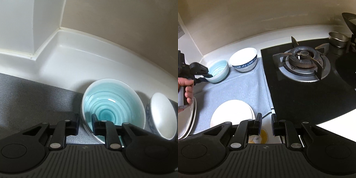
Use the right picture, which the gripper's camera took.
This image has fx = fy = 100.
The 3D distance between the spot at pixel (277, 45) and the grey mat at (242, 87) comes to 28.7 centimetres.
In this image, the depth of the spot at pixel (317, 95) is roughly 27.0 centimetres.
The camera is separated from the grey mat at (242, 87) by 35.1 centimetres.
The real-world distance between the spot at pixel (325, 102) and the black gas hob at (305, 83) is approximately 8.9 centimetres.
